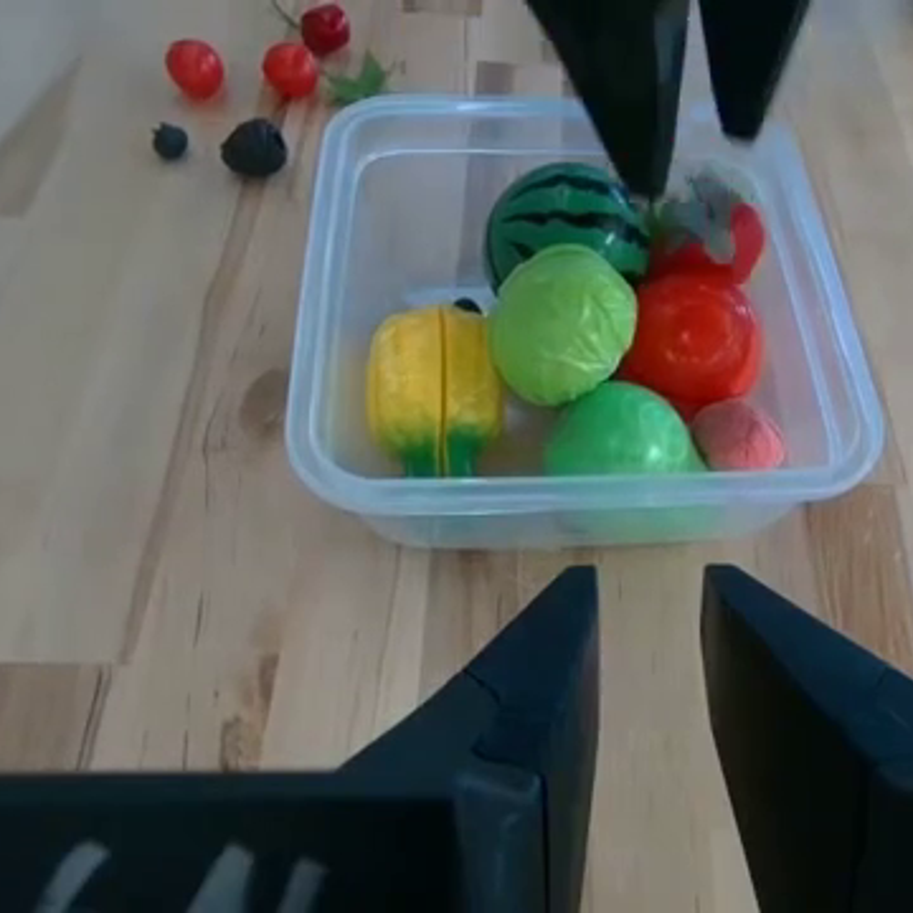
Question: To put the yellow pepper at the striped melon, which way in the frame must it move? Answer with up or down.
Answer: up

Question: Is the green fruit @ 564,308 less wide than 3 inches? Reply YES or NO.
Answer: YES

